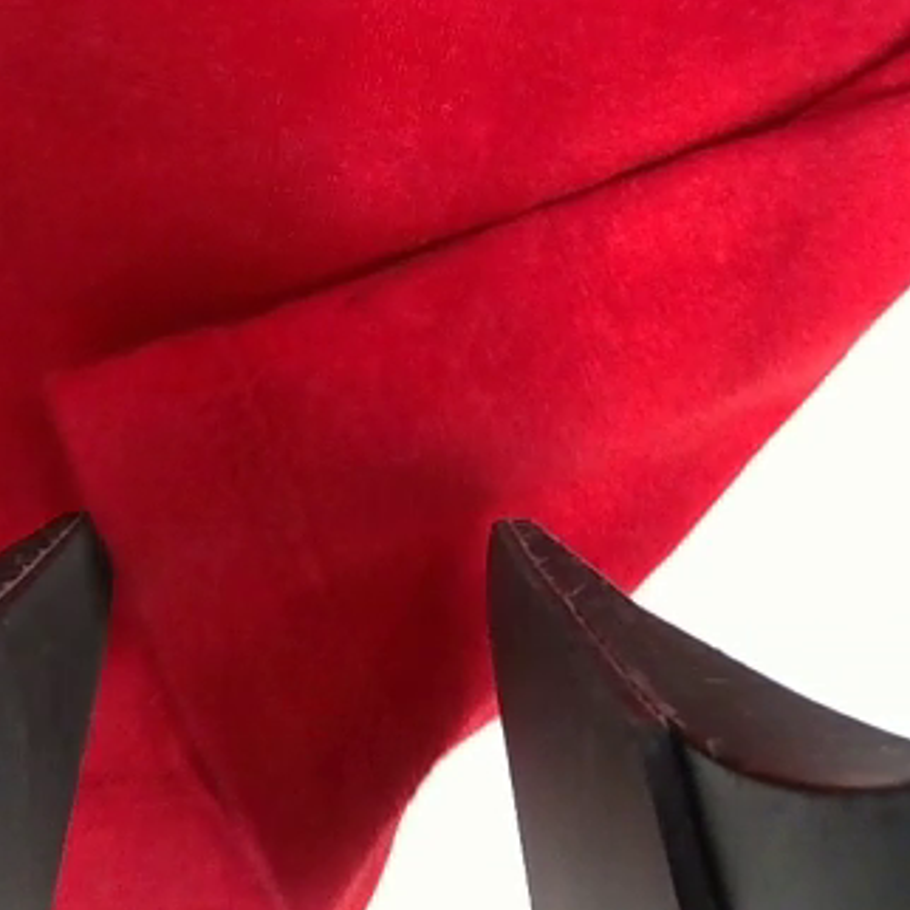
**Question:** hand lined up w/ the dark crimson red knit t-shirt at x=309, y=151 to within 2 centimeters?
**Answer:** no

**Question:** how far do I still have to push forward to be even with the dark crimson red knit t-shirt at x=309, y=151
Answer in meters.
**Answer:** Close to 0.03 meters.

